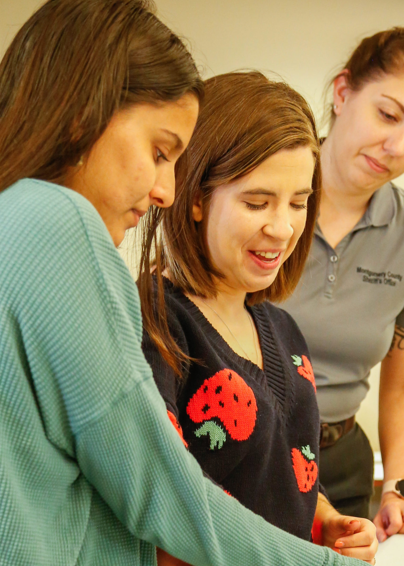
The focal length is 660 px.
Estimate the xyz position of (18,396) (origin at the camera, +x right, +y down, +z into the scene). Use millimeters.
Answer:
(-152, 94, 554)

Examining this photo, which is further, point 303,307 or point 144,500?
point 303,307

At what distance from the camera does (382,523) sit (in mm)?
1383

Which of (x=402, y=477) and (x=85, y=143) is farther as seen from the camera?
(x=402, y=477)

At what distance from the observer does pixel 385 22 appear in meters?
2.91

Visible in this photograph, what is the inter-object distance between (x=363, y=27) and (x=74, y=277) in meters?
2.77

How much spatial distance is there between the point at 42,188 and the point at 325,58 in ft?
8.89

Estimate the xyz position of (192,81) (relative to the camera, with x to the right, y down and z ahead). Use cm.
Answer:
(-1, -22, 73)

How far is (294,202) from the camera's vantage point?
1.01 metres

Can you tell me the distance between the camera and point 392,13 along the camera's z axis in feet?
9.50

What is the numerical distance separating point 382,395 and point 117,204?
137cm

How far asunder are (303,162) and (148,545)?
0.59 meters

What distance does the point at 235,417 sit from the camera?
914 mm

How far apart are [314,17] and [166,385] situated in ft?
8.36

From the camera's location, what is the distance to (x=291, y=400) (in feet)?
3.42

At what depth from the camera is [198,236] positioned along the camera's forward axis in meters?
1.03

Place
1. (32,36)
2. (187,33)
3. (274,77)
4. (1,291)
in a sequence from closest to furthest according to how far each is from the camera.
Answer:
(1,291) → (32,36) → (274,77) → (187,33)

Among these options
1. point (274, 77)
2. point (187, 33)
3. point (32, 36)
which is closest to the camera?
point (32, 36)

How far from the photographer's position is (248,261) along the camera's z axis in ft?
3.30

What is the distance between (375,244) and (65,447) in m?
1.27

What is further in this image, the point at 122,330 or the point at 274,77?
the point at 274,77

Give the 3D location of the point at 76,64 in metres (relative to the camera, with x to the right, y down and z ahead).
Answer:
(-0.12, -0.21, 0.64)

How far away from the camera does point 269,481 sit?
95 cm
